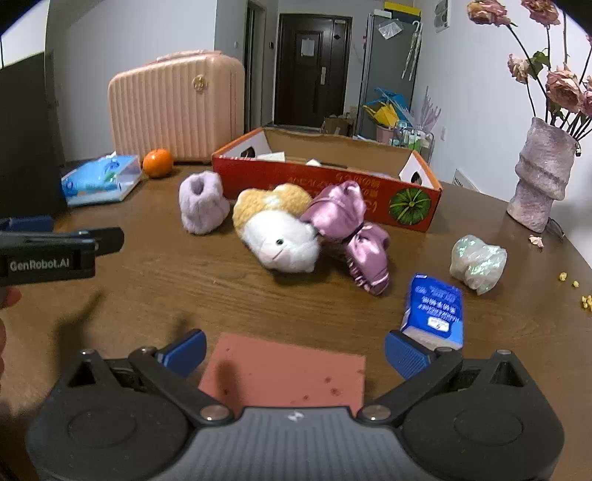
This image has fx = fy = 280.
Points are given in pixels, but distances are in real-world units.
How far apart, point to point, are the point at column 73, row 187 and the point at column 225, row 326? 0.414 m
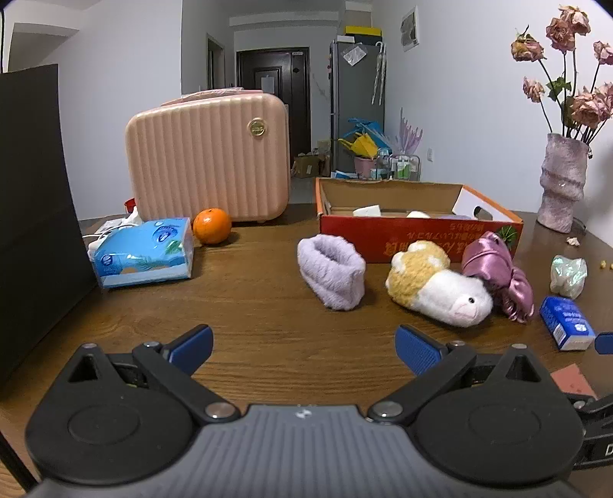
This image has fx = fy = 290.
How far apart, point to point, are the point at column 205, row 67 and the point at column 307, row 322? 3.520 m
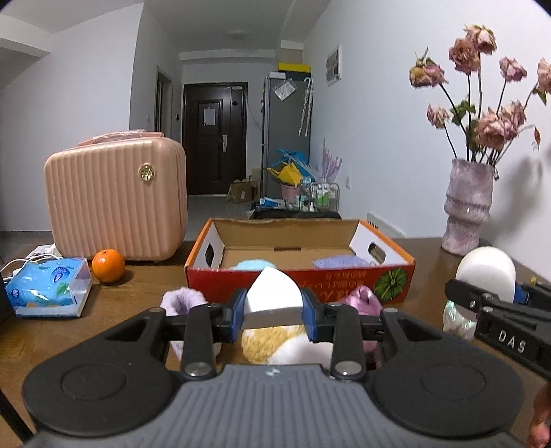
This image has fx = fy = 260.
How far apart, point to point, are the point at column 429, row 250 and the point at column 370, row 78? 1.326 m
